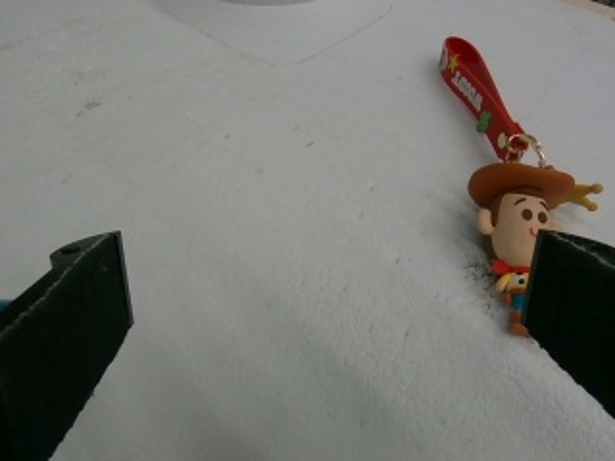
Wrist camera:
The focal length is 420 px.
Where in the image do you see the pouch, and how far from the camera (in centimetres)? not in this picture
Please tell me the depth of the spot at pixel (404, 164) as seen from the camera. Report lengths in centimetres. approx. 21.9 centimeters
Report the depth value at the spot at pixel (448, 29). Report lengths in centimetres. approx. 31.2 centimeters
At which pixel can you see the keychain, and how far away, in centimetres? (516, 206), 17.5 centimeters
